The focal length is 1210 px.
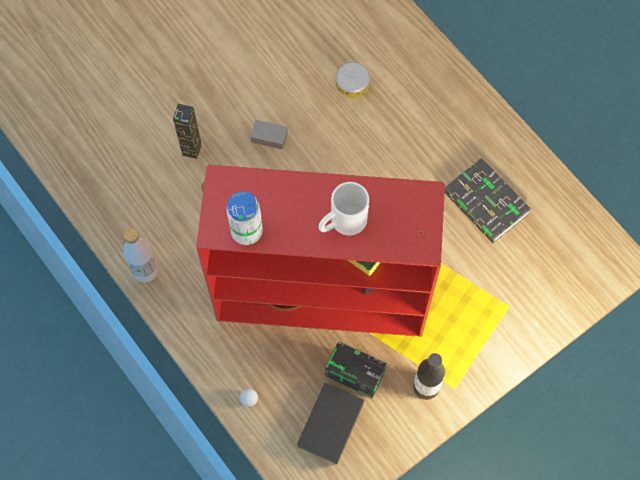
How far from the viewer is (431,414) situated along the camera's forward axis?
8.922 ft

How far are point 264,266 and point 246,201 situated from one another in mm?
294

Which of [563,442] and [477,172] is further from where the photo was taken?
[563,442]

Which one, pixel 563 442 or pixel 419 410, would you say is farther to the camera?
pixel 563 442

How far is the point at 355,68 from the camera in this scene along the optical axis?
117.89 inches

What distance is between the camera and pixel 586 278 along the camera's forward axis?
111.56 inches

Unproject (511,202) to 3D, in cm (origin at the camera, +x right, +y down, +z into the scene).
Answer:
(45.4, -8.9, 287.1)

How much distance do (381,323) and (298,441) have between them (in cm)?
33.9

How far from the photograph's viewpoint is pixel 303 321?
2.790m

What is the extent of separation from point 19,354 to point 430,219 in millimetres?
1776

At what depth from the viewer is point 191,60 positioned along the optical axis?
3044 millimetres

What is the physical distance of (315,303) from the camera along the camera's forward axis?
2638mm

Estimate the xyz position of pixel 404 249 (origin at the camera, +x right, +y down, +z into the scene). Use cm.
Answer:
(16.3, 1.8, 234.3)

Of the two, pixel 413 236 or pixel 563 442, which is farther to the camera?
pixel 563 442

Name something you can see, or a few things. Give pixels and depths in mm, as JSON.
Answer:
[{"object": "can", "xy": [352, 79], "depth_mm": 2984}, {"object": "jar", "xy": [244, 217], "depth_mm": 2223}]

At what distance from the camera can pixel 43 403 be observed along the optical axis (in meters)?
3.626

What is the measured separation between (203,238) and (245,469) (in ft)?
4.523

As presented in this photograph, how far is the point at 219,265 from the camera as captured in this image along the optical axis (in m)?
2.501
